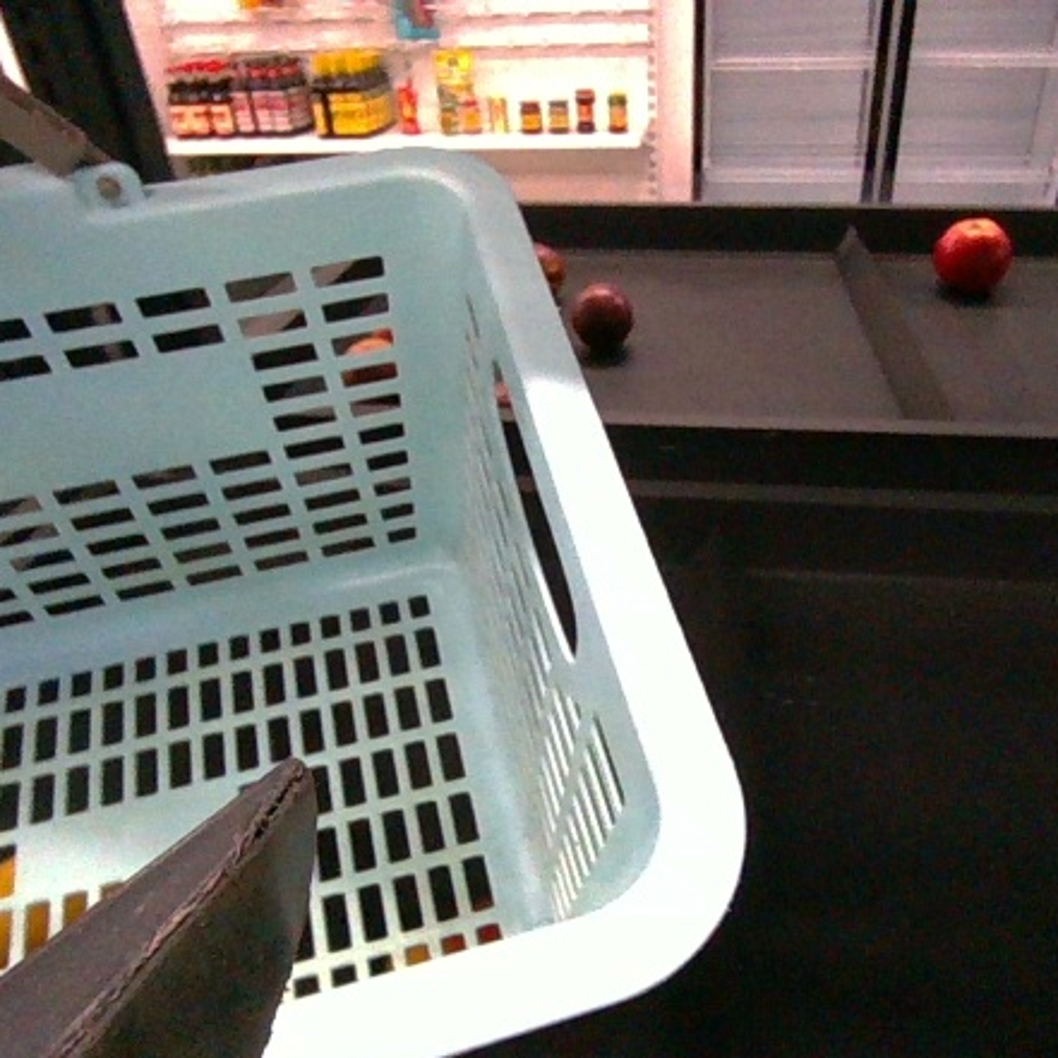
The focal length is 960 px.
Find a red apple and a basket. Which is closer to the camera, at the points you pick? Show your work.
Red apple: pixel (970, 253), depth ≈ 116.9 cm
Basket: pixel (605, 600), depth ≈ 23.1 cm
Comparison: 23.1 < 116.9
Closer to the camera: basket
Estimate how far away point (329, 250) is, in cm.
33.9
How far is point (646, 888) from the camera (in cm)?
18.5
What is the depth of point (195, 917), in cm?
7.6
